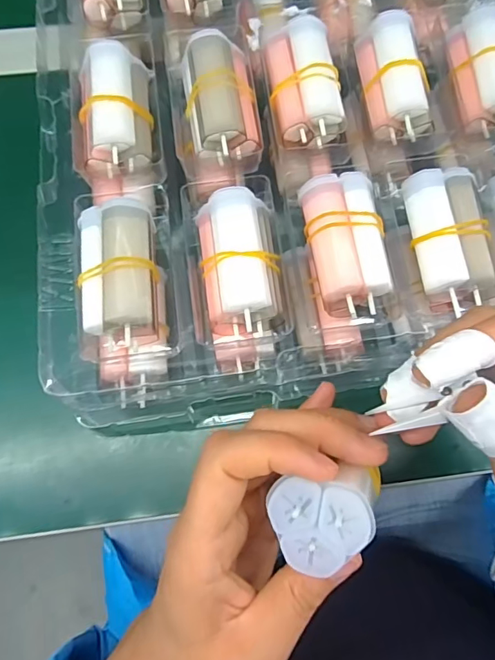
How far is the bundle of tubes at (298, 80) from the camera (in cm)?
25.9
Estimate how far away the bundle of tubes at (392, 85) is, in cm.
26.2
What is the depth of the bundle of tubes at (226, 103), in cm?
25.6
